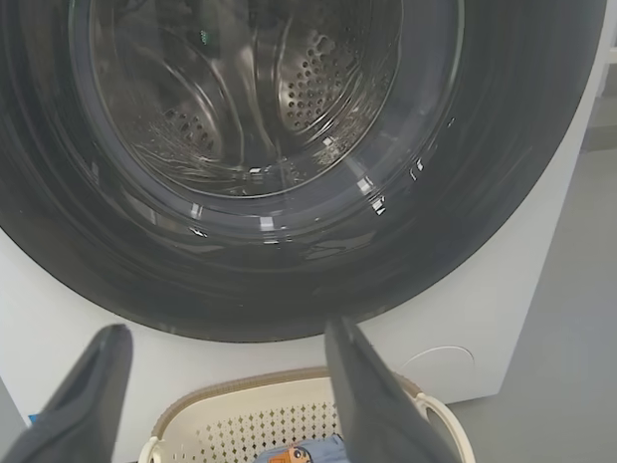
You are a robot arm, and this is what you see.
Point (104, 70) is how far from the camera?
It's 35.9 cm away.
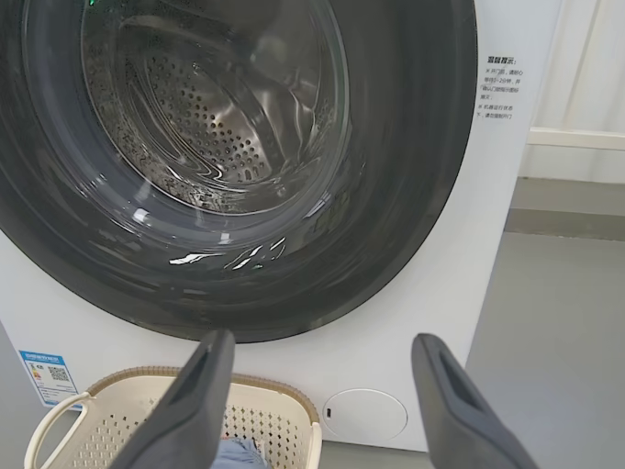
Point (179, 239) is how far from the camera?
It's 47.0 cm away.
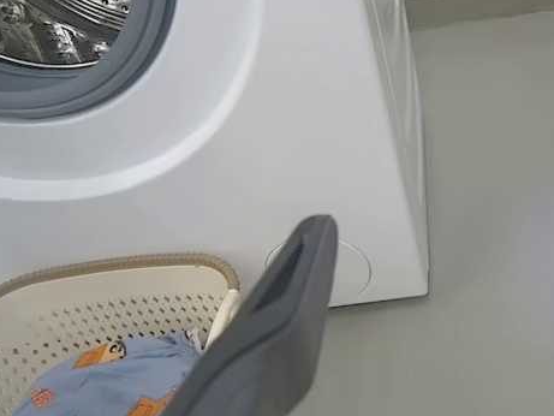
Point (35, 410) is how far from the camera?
It's 58.4 cm away.
